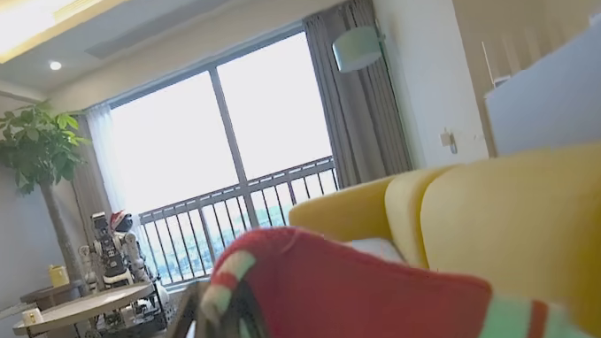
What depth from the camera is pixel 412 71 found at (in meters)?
2.605

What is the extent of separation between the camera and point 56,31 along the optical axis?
2609 mm

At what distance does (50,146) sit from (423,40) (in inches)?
94.41

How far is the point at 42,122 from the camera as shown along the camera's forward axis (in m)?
2.857

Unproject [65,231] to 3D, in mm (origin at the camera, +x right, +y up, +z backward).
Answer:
(-1767, -463, -3070)

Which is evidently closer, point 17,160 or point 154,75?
point 17,160

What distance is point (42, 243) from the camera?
2946 mm

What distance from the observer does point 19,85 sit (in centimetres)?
320.1

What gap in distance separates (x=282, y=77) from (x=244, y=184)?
880mm

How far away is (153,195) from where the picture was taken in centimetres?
369.0

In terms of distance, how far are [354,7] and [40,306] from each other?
2.920 m

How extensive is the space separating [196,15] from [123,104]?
1.059 metres

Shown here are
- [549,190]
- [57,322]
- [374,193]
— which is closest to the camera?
[549,190]

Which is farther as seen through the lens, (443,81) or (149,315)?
(149,315)

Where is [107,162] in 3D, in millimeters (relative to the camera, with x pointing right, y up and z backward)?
(-1604, 67, -3528)

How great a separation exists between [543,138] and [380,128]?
2060mm

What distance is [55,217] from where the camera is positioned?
3.048 m

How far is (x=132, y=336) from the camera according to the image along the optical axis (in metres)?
2.481

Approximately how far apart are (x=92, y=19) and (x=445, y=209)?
257.5 centimetres

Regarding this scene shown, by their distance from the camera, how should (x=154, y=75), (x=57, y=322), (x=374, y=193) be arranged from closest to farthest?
(x=57, y=322) → (x=374, y=193) → (x=154, y=75)

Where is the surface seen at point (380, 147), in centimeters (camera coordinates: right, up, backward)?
(54.8, 14.0, -331.1)

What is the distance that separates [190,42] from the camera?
3401 mm

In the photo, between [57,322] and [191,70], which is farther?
[191,70]
